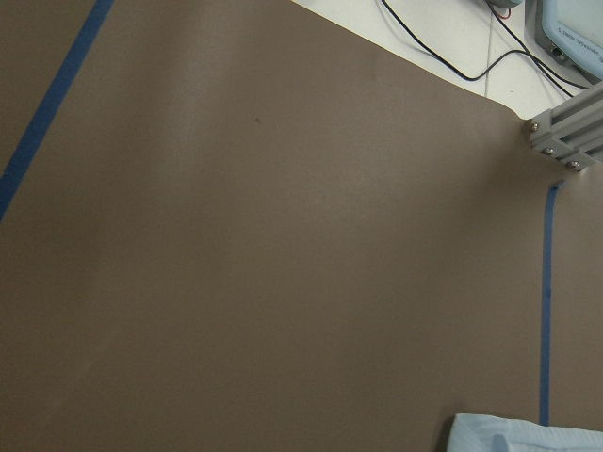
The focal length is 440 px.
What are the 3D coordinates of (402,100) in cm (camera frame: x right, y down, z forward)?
(8.4, -10.8, 36.7)

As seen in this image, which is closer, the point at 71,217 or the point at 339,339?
the point at 71,217

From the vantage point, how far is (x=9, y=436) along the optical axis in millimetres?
211

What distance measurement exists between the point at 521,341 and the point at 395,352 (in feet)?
0.387

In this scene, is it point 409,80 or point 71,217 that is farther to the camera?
point 409,80

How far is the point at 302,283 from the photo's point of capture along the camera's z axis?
0.290m

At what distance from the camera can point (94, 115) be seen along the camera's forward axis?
26.8cm

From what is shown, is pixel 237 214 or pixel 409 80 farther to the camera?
pixel 409 80

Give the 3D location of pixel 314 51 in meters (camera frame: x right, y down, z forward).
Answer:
(0.010, -0.140, 0.346)

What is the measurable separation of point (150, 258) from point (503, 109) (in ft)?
1.118

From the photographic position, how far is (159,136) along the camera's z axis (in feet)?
0.919

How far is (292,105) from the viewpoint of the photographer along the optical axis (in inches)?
12.78

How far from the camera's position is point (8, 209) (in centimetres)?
23.7

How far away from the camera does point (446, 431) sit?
30.0 cm

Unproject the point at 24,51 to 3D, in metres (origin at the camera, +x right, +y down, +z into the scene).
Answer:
(-0.167, -0.107, 0.262)

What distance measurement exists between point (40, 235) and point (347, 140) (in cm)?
21.3

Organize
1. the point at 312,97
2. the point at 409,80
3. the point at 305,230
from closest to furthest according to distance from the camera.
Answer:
1. the point at 305,230
2. the point at 312,97
3. the point at 409,80

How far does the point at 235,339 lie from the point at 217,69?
186 mm

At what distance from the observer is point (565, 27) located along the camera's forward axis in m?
0.631

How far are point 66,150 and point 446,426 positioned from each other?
302 mm

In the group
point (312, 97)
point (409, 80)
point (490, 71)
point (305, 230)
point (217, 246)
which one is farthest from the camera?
point (490, 71)

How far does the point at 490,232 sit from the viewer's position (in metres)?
0.364

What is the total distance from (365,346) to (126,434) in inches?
5.99
